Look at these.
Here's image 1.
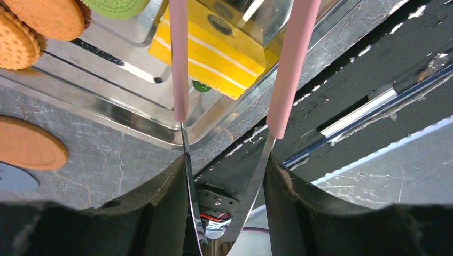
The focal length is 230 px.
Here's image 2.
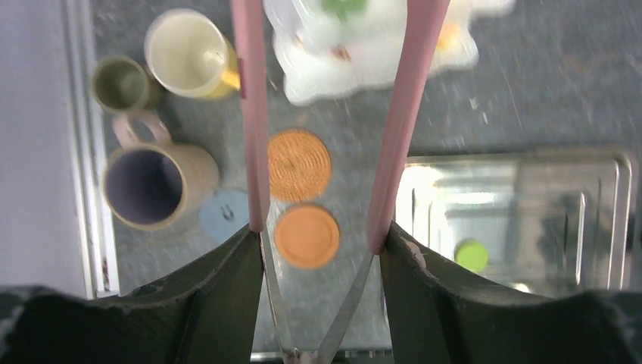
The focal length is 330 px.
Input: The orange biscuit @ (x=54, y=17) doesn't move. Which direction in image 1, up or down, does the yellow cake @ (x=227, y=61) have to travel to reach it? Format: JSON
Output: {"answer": "up"}
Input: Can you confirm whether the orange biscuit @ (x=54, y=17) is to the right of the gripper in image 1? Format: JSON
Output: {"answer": false}
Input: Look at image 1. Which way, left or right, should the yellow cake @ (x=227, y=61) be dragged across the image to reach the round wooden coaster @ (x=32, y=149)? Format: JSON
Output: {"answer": "left"}
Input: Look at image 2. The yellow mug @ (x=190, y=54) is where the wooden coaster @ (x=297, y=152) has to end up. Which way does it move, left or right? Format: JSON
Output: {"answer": "left"}
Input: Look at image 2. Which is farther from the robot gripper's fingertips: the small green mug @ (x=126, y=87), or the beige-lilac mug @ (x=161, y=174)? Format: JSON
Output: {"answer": "small green mug"}
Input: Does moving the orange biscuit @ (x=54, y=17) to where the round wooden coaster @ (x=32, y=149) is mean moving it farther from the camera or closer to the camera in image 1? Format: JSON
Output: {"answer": "farther"}
